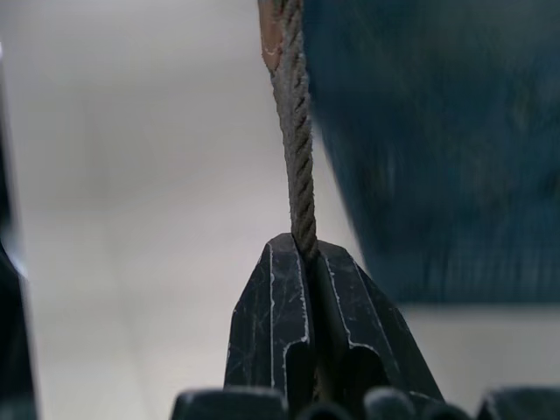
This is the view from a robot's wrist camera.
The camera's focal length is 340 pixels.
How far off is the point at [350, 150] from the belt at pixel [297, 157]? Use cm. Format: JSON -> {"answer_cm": 8.6}
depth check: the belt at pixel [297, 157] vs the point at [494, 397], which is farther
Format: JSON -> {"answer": "belt at pixel [297, 157]"}
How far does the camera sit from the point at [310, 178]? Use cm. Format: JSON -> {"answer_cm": 7.8}
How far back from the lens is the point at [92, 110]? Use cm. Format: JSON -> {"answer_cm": 20.0}
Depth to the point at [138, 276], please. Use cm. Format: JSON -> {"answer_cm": 17.6}
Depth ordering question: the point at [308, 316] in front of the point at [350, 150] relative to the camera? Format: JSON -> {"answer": true}
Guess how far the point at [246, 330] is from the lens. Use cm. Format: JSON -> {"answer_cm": 6.1}
